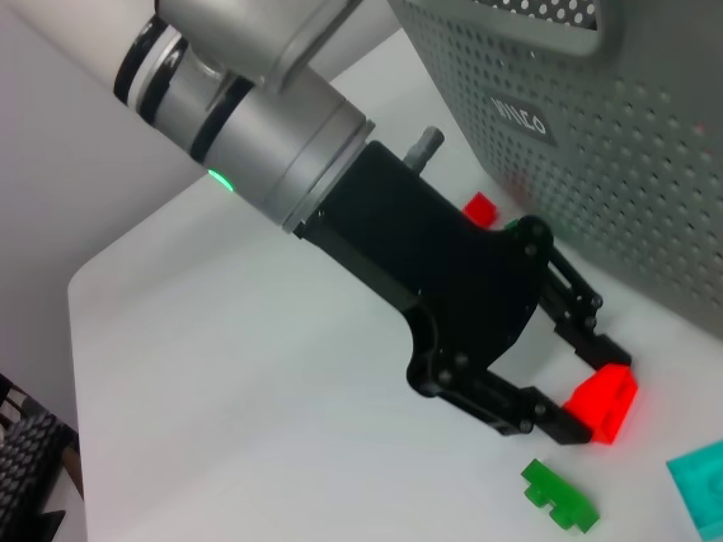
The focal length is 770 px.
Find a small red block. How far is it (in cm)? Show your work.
Pixel: (600, 403)
Endpoints: (588, 380), (624, 417)
Apparent size = √((624 − 588)² + (417 − 380)²) = 52 px
Actual size ≈ 2.1 cm
Distance from the camera = focal length × actual size ÷ apparent size = 770 × 2.1 ÷ 52 = 31.1 cm
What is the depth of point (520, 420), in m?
0.30
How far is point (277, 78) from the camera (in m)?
0.23
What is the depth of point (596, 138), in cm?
28.6
